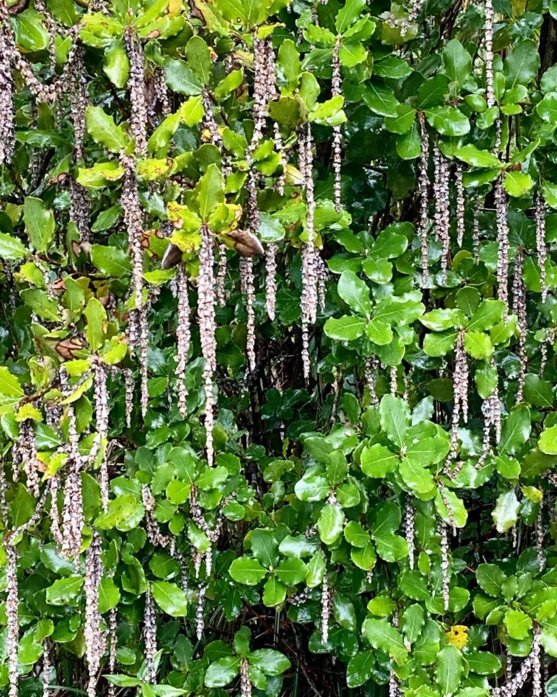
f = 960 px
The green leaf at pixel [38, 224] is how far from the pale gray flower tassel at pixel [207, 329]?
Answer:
9.1 inches
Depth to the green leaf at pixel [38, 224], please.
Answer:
40.2 inches
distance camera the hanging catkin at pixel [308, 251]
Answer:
39.9 inches
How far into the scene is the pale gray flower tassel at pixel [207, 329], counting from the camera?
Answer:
37.1 inches
